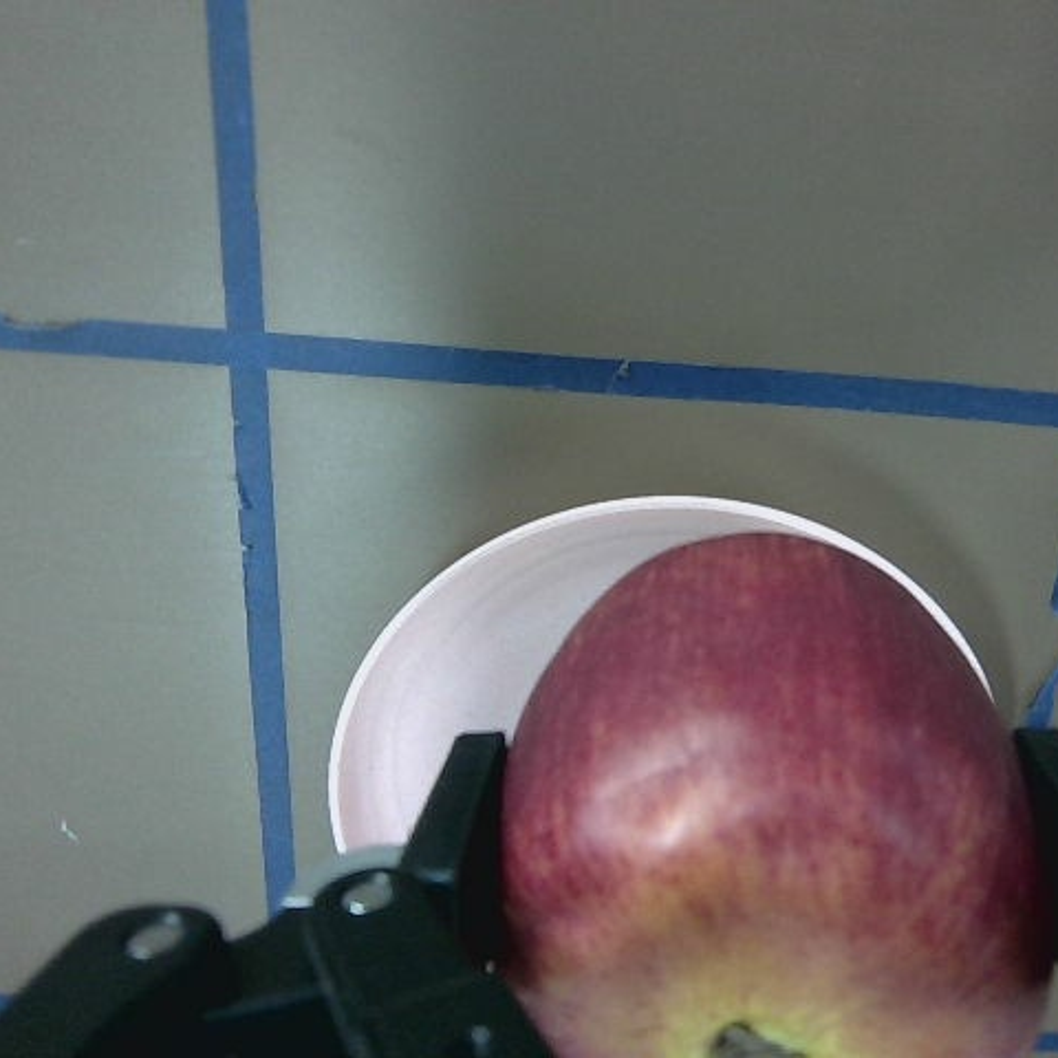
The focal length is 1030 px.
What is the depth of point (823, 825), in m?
0.113
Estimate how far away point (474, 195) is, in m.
0.263
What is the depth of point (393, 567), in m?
0.299
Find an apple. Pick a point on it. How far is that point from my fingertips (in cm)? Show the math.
Where the fingertips would meet: at (757, 775), depth ~ 15.9 cm
Apple: at (770, 854), depth ~ 11.2 cm
Ahead = object depth - fingertip depth = 11.2 - 15.9 = -4.7 cm
Right of the fingertips ~ -0.2 cm
Down from the fingertips ~ -0.3 cm
Straight-line distance = sqrt(ahead**2 + right**2 + down**2) = sqrt((-4.7)**2 + (-0.2)**2 + (-0.3)**2) = 4.7 cm
